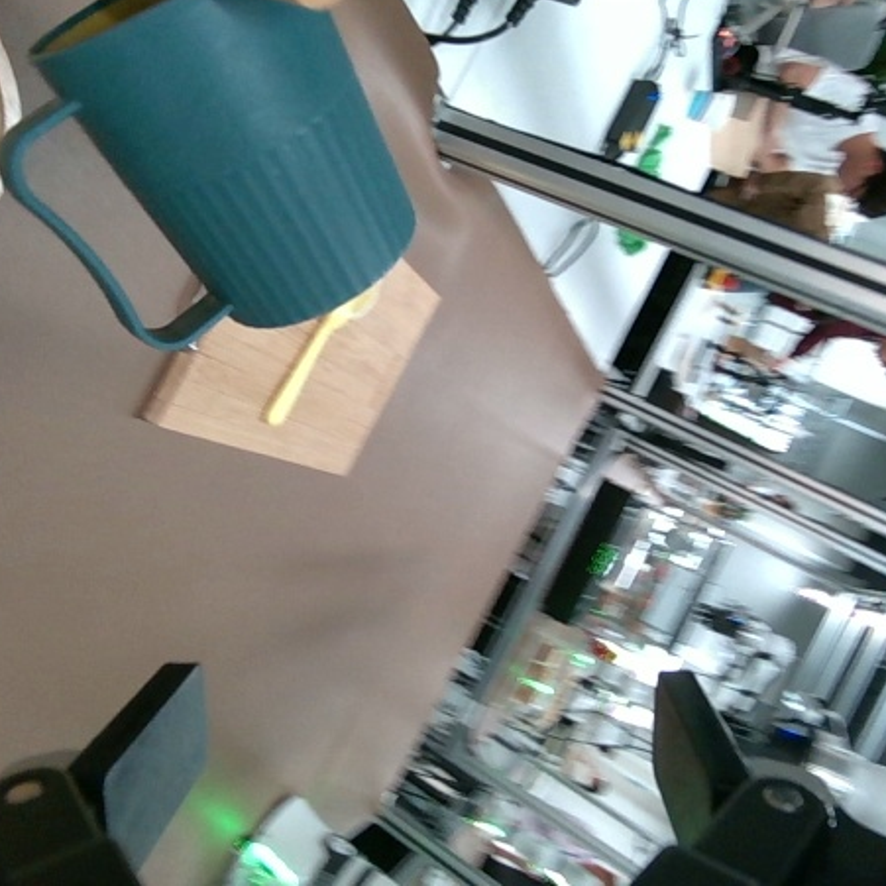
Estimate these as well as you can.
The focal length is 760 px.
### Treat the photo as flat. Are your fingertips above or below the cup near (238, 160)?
The fingertips appear below the cup near (238, 160) in the photo.

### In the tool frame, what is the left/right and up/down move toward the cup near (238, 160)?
You'd go 55 mm left and 130 mm up.

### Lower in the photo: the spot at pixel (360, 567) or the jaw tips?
In the photo, the jaw tips appear lower than the spot at pixel (360, 567).

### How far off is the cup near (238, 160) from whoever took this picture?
206 mm from the camera.

